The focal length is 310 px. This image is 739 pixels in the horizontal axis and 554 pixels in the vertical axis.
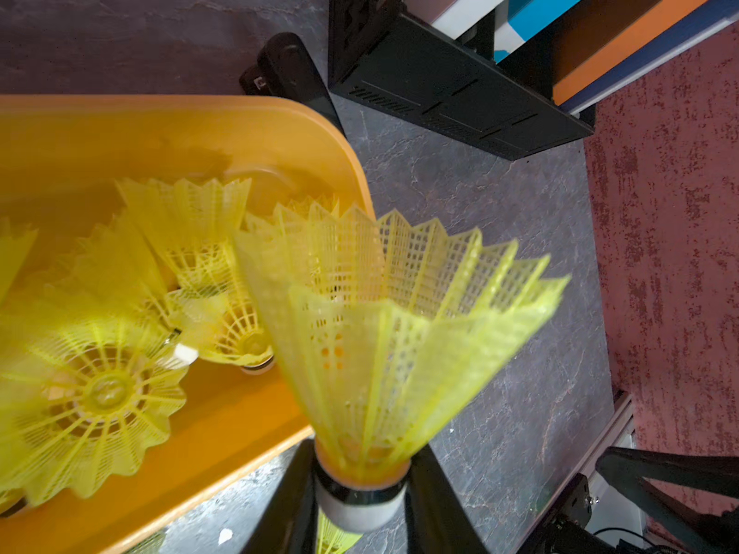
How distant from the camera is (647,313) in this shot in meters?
0.545

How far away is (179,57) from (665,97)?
2.042 ft

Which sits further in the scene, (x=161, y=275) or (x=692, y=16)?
(x=692, y=16)

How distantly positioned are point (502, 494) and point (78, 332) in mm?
436

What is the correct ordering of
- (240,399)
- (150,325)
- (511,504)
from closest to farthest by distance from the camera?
(150,325) < (240,399) < (511,504)

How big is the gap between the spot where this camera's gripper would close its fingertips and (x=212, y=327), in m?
0.119

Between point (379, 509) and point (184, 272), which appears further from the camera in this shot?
point (184, 272)

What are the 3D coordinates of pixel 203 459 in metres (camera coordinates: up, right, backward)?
(-0.086, -0.084, -0.155)

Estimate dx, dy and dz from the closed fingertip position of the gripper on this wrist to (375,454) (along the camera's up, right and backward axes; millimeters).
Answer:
(13, 4, 27)

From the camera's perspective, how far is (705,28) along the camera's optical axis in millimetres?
198

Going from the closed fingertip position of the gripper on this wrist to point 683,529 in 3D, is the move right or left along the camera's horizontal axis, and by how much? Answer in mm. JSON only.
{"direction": "right", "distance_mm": 158}

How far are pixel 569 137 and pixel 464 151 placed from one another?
10.3 cm

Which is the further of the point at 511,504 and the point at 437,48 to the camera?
the point at 511,504

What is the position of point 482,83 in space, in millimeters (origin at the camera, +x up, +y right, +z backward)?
(136, 85, -235)

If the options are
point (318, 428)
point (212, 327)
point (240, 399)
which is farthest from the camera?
point (240, 399)

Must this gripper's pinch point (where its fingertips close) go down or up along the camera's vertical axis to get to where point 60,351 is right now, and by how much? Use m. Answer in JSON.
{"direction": "up", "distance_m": 0.021}

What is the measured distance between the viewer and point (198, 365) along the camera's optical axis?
0.627ft

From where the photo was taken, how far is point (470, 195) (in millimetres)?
344

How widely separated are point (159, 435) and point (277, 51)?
192 mm

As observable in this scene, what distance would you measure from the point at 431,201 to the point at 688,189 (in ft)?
1.433

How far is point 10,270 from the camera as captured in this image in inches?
4.96

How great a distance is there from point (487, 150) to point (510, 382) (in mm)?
260

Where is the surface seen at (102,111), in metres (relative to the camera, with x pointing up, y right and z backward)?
(0.061, -0.104, -0.118)

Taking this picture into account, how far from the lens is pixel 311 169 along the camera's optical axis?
202 millimetres

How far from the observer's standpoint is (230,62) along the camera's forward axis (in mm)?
205

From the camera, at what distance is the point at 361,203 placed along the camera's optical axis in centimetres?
18.7

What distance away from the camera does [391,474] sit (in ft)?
0.231
